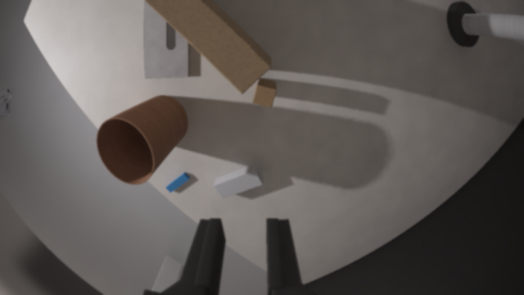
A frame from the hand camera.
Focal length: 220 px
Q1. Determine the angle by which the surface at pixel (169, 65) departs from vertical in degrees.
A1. 90

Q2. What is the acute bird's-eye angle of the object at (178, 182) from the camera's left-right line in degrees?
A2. 37

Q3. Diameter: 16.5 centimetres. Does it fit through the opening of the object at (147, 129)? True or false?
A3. false

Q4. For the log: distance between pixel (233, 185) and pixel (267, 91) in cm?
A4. 18.8

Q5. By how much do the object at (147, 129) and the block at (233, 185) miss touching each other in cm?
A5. 9.7

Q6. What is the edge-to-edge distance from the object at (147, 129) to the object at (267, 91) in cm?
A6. 12.2

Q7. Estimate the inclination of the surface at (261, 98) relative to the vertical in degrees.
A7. 90

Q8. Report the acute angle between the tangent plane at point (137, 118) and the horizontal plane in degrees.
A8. 89

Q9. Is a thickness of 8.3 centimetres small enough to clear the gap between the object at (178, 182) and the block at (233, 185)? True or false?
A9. false

